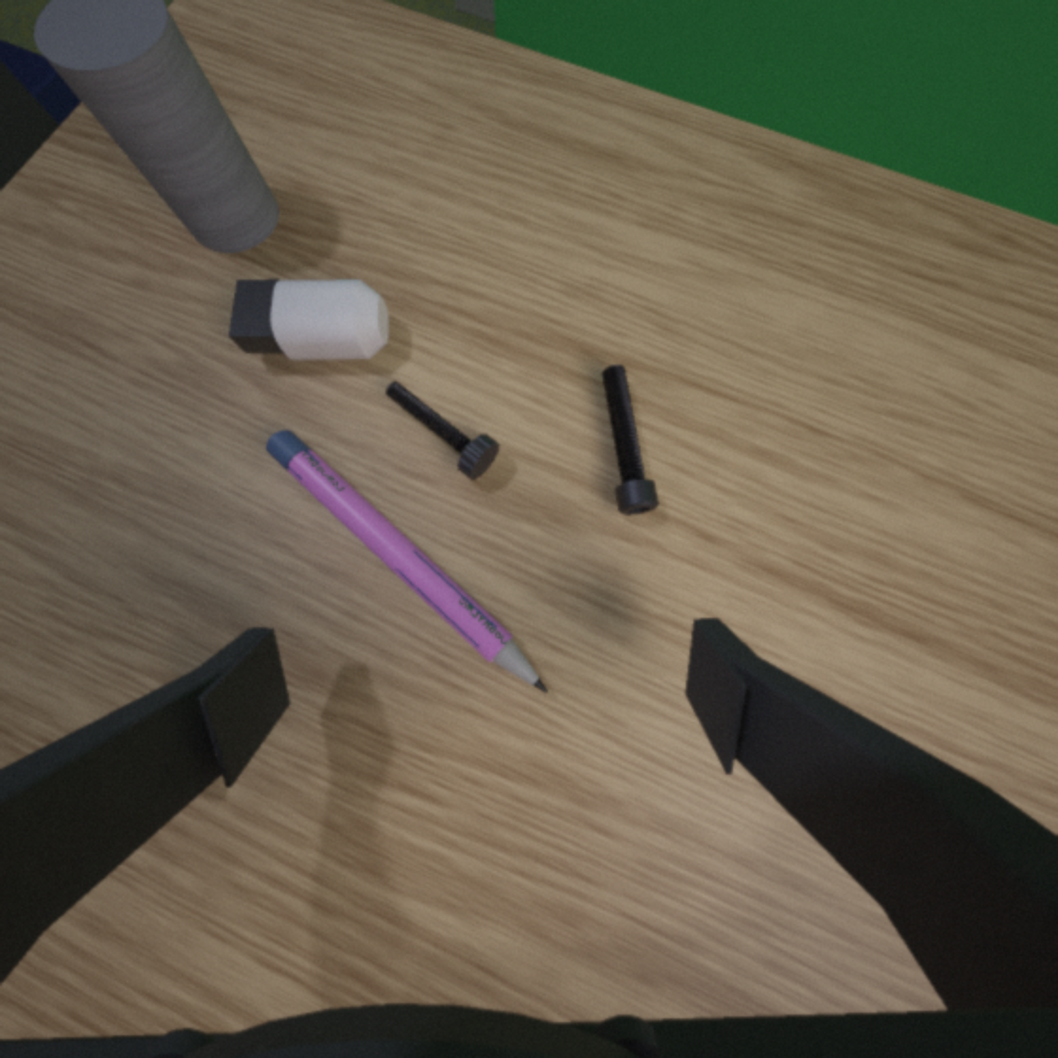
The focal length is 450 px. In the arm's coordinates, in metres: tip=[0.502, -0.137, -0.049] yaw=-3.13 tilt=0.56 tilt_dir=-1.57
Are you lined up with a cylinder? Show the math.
Cylinder: at (161, 114)
Going straight down, the gripper lands at: (490, 659)
Gap right in the image ≈ -0.088 m
Gap up in the image ≈ 0.148 m
Image right, in the arm's axes = (cos(yaw), sin(yaw)) = (cos(-3.13), sin(-3.13)) = (-1.000, -0.012)
Image up, in the arm's axes = (-sin(yaw), cos(yaw)) = (0.012, -1.000)
Move = gap right × image right + gap up × image up = -0.088 × (-1.000, -0.012) + 0.148 × (0.012, -1.000) = (0.090, -0.147) m
New position = tip + move = (0.502, -0.137) + (0.090, -0.147) = (0.592, -0.284) m
Distance to move = √(0.090² + (-0.147)²) = 0.172 m
Lined up (within 0.02 m)? 0.172 ≥ 0.02, so no
